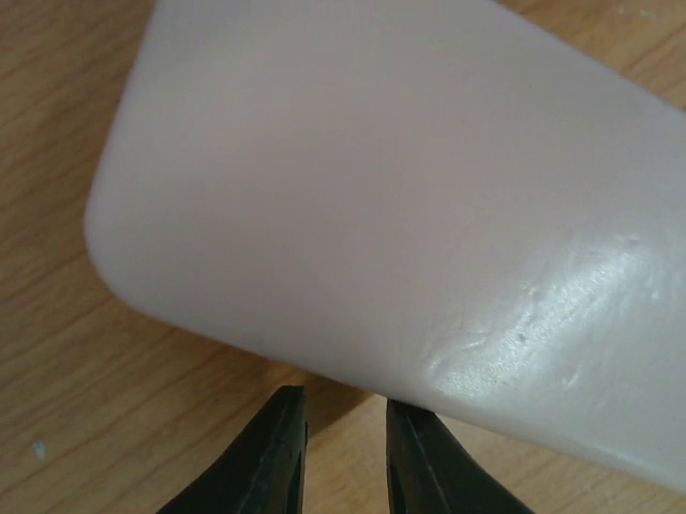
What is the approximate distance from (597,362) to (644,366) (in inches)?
0.42

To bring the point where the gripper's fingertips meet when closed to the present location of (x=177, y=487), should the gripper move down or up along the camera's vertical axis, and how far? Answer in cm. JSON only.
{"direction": "down", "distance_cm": 2.1}

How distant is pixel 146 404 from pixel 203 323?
0.150 ft

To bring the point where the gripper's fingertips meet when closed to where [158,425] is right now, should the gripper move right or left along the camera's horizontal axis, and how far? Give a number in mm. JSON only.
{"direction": "left", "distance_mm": 44}

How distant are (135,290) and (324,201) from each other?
3.2 centimetres

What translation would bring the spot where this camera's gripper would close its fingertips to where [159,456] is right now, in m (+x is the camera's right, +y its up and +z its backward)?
(-0.044, -0.012, -0.004)

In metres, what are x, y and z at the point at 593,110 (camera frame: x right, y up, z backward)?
(0.046, 0.027, -0.076)

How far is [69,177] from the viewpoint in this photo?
0.286ft

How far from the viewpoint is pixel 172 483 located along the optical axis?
0.100 m

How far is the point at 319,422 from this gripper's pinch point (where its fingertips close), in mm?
13

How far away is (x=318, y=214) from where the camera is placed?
6.7 cm

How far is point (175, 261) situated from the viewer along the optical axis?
6.3cm

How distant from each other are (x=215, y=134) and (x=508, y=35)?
0.054 meters

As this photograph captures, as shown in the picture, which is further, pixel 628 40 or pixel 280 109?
pixel 628 40

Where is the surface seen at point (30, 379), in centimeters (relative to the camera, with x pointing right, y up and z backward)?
(-6.8, -2.7, -9.1)

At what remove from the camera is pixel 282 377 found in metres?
0.101

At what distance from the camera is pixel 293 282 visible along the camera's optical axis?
66mm

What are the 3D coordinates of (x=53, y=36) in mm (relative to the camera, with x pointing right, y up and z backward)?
(-57, 44, -83)

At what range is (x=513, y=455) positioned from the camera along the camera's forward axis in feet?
0.378

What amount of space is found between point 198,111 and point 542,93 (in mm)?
59

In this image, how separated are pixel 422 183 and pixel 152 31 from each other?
0.157 ft

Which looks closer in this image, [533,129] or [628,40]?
[533,129]

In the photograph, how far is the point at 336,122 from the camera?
67mm

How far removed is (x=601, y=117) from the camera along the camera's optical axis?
3.00 inches

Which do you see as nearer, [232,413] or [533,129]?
[533,129]
